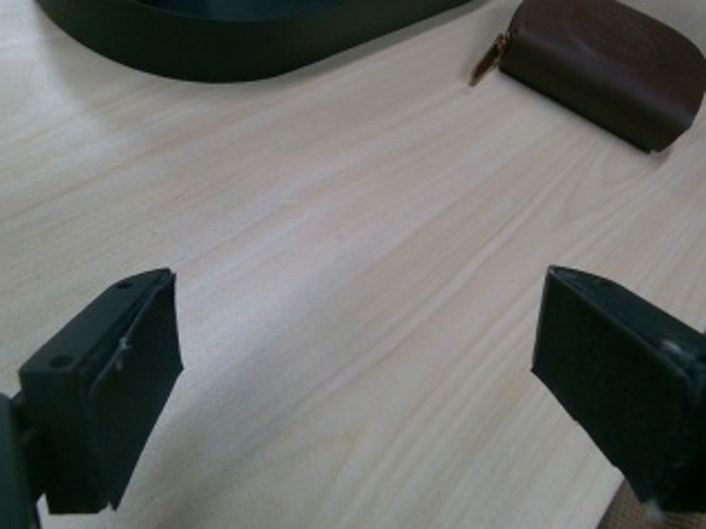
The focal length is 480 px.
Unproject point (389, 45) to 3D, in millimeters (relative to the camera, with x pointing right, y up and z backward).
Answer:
(18, 115, -252)

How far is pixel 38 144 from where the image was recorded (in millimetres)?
160

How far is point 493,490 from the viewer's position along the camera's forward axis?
5.96 inches

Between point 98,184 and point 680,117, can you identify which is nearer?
point 98,184

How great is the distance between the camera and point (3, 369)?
0.405ft

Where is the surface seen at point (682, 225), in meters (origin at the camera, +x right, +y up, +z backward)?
(0.161, 0.019, -0.248)

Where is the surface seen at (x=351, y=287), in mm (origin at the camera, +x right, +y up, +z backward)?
(-1, -8, -171)

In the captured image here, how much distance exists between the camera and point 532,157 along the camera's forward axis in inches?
9.46

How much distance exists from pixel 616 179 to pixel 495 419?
155mm

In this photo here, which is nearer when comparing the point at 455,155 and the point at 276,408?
the point at 276,408

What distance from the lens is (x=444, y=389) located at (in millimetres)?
163

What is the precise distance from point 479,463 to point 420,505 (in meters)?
0.025

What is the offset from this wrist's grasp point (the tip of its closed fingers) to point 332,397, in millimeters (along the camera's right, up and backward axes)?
(-6, -34, -35)

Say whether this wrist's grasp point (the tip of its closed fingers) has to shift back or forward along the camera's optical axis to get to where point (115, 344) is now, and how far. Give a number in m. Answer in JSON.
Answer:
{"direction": "back", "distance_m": 0.044}

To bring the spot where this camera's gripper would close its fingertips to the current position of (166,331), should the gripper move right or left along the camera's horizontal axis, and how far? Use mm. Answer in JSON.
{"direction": "left", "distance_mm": 35}

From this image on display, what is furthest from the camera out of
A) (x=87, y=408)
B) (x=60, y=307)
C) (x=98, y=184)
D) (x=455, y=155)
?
(x=455, y=155)

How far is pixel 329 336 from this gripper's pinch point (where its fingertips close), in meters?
0.049

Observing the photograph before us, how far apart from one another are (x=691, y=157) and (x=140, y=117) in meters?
0.290

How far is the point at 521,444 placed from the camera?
0.532 ft

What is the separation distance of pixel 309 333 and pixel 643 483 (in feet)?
0.334

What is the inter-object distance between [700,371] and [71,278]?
0.152 m

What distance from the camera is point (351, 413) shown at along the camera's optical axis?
0.489 feet

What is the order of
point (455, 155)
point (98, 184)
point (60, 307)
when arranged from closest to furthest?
1. point (60, 307)
2. point (98, 184)
3. point (455, 155)

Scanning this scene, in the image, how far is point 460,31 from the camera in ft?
0.914

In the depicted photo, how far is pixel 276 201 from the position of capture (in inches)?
7.08

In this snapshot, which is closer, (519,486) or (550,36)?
(519,486)
